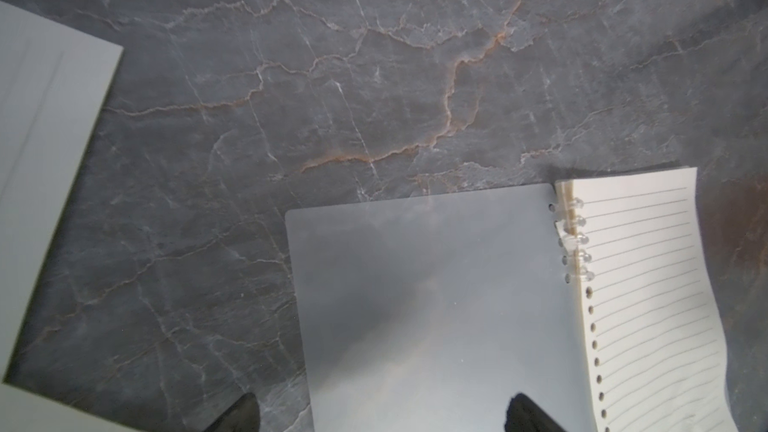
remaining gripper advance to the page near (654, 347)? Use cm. 7.8 centimeters or so.
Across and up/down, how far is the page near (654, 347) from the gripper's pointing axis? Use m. Move the gripper 0.180 meters to the right and 0.058 meters down.
